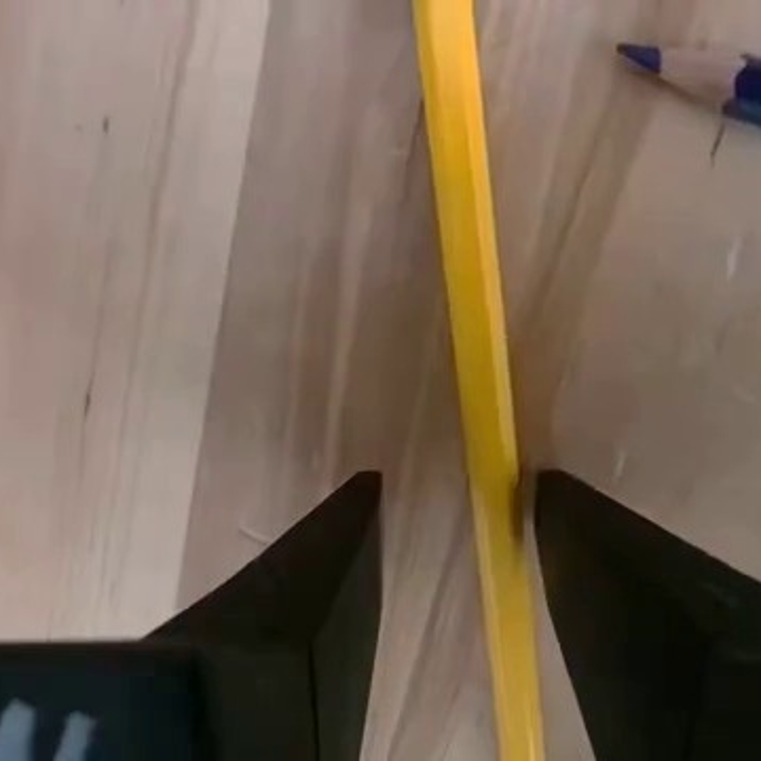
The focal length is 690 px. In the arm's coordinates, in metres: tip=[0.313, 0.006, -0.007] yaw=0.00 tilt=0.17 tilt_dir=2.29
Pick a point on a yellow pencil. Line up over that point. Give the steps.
Yellow pencil: at (470, 362)
Where the gripper would land: (471, 498)
Error right in the picture: about -0.001 m
Error up in the picture: about 0.023 m
Picture right, in the arm's axes = (cos(yaw), sin(yaw)) = (cos(0.00), sin(0.00)) = (1.000, 0.000)
Picture up, in the arm's axes = (-sin(yaw), cos(yaw)) = (0.000, 1.000)
Move = error right * picture right + error up * picture up = -0.001 * (1.000, 0.000) + 0.023 * (0.000, 1.000) = (-0.001, 0.023) m
Goal = tip + move = (0.313, 0.006) + (-0.001, 0.023) = (0.312, 0.029) m
Distance to move = sqrt((-0.001)^2 + 0.023^2) = 0.023 m
Lined up before moving (within 0.02 m)? 0.023 >= 0.02, so no
